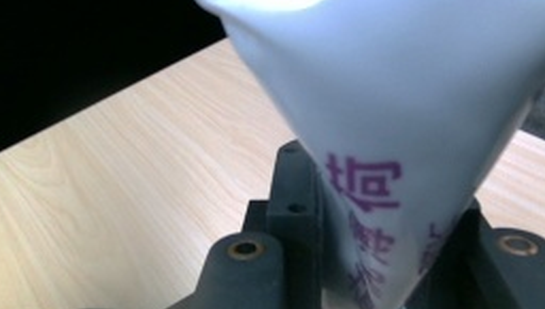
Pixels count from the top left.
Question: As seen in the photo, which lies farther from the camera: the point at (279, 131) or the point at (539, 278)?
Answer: The more distant is the point at (279, 131).

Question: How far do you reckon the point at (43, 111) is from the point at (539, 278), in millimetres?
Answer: Looks like 847 mm.

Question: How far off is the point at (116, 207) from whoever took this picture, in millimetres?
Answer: 452 mm or so.

